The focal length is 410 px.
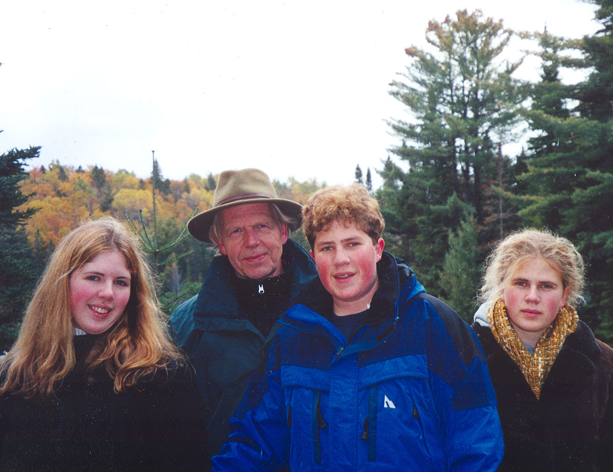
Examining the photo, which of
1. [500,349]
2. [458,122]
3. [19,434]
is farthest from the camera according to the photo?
[458,122]

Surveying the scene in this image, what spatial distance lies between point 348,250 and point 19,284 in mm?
14525

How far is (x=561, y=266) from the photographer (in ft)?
8.12

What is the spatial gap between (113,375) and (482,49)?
2616 cm

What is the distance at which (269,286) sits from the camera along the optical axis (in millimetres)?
3055

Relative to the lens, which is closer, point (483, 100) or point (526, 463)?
point (526, 463)

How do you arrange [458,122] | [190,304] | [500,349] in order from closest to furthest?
[500,349]
[190,304]
[458,122]

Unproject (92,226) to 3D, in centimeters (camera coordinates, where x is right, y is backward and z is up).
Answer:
(-120, -230, 5)

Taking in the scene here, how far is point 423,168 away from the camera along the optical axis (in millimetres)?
25609

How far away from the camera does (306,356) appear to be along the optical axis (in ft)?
6.89

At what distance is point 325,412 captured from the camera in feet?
6.38

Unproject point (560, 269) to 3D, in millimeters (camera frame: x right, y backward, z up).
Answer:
(1529, -2473, -203)

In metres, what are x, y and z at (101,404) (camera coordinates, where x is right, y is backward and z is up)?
(-1.04, -2.08, -0.85)

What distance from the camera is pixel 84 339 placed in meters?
2.17

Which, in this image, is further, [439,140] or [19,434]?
[439,140]

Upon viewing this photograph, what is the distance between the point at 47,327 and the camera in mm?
2154

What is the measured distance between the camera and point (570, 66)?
49.8 ft

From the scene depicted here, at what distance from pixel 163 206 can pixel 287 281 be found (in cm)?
1958

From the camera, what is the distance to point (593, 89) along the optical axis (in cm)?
1463

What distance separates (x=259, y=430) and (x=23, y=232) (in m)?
19.6

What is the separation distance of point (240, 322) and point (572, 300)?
7.16ft

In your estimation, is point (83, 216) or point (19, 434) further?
point (83, 216)

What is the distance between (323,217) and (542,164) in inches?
684
